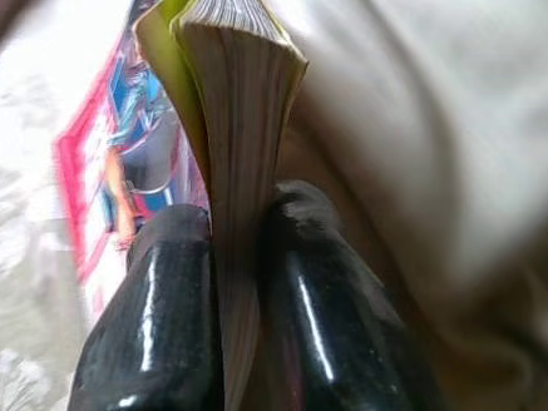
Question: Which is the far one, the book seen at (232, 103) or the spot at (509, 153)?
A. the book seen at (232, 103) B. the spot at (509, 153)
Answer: B. the spot at (509, 153)

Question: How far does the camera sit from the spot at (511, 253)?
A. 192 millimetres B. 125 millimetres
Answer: B. 125 millimetres

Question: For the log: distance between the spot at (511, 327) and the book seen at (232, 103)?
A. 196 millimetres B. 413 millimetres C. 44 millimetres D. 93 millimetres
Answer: D. 93 millimetres

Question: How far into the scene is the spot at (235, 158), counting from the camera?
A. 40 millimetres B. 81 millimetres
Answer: B. 81 millimetres

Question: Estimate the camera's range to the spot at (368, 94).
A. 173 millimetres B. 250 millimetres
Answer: A. 173 millimetres

